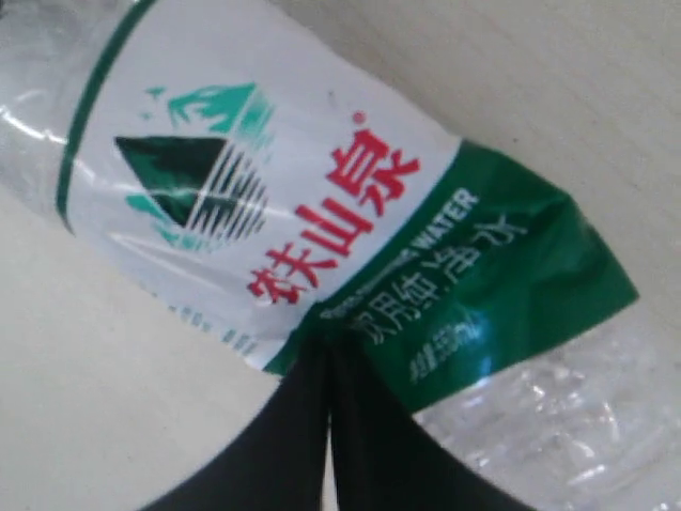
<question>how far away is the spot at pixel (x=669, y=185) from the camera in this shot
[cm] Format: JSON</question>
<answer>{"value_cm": 9}</answer>
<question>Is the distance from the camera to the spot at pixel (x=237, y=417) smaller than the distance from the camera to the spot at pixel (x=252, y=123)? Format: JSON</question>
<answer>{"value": false}</answer>
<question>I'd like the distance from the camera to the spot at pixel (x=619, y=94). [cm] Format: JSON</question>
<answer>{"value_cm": 8}</answer>
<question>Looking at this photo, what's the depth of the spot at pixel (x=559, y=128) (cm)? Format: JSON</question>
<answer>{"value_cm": 9}</answer>
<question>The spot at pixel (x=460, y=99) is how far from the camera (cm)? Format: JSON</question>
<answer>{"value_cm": 9}</answer>
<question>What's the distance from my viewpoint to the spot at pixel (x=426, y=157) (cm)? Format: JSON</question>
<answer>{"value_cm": 9}</answer>
